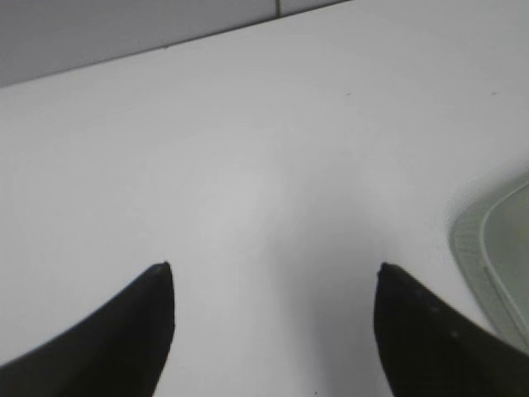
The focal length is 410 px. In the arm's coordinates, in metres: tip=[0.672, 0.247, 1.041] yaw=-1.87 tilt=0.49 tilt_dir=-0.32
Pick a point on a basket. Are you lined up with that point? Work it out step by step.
Basket: pixel (493, 265)
Where the gripper would land: (264, 254)
Offset right in the picture ≈ 0.162 m
Offset up in the picture ≈ -0.003 m
Picture right, in the arm's axes = (cos(yaw), sin(yaw)) = (cos(-1.87), sin(-1.87)) = (-0.295, -0.956)
Picture up, in the arm's axes = (-sin(yaw), cos(yaw)) = (0.956, -0.295)
Move = offset right × picture right + offset up × picture up = 0.162 × (-0.295, -0.956) + (-0.003) × (0.956, -0.295) = (-0.051, -0.154) m
Goal = tip + move = (0.672, 0.247) + (-0.051, -0.154) = (0.621, 0.093) m
Distance to move = √((-0.051)² + (-0.154)²) = 0.162 m
Lined up (within 0.02 m)? 0.162 ≥ 0.02, so no
